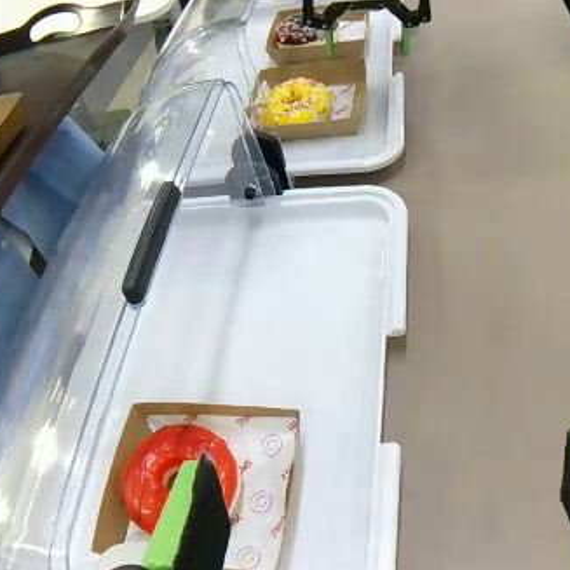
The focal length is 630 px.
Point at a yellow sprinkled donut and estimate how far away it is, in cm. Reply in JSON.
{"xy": [298, 100], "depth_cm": 78.4}
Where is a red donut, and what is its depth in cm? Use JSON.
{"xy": [159, 455], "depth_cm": 44.2}
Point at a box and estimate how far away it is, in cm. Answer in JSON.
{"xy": [339, 74], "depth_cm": 84.0}
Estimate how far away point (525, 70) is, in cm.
84.6
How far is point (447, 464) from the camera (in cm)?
45.9
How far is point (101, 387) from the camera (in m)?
0.510
